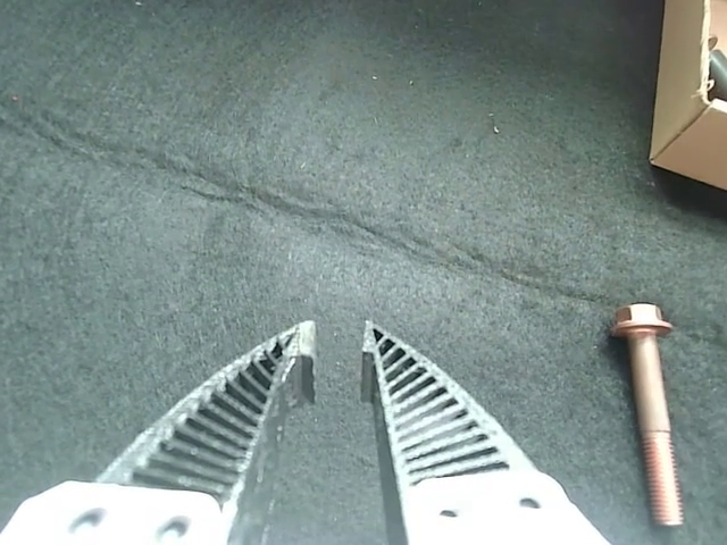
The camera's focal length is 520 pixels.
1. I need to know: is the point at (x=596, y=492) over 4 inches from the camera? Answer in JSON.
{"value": true}
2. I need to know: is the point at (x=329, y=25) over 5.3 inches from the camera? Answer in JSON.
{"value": true}
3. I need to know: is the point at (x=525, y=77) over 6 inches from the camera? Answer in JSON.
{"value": true}
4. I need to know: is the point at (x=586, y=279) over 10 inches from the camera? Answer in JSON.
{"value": false}
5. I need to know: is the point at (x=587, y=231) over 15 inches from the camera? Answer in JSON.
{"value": false}
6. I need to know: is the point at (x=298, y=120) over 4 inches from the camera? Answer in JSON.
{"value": true}
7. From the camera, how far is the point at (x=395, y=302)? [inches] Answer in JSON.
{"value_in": 7.4}
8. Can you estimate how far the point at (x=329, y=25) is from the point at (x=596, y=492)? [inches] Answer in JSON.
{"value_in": 8.8}
